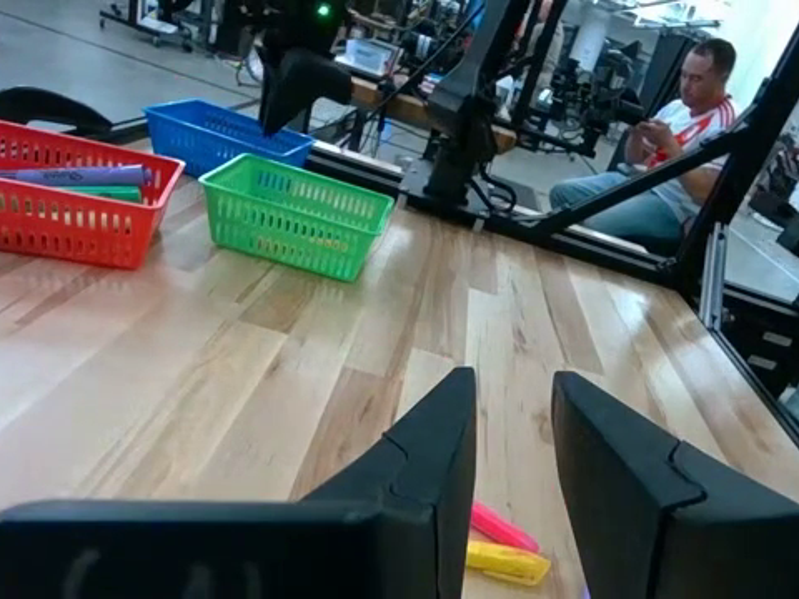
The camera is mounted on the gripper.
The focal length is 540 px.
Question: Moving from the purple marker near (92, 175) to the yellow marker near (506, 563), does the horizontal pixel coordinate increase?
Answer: yes

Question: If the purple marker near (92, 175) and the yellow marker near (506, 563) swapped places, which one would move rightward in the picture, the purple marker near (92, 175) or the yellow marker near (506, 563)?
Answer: the purple marker

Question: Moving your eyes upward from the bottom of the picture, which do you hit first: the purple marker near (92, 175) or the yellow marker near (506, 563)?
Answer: the yellow marker

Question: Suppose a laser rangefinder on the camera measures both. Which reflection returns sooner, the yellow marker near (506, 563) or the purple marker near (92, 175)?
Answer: the yellow marker

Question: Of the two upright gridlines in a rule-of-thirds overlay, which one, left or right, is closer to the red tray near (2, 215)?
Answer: left

